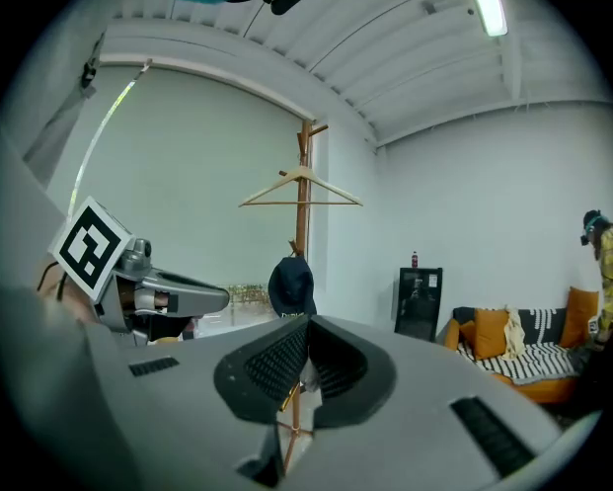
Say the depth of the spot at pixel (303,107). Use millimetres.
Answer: Somewhere near 1268 mm.
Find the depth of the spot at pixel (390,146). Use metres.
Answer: It's about 1.823 m away.
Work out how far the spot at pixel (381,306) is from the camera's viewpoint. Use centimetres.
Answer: About 169.5 cm.
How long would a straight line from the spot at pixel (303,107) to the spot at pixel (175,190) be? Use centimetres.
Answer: I get 149.1 cm.
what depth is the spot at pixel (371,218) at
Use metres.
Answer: I'd estimate 1.631 m.
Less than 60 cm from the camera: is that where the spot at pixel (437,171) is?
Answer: No
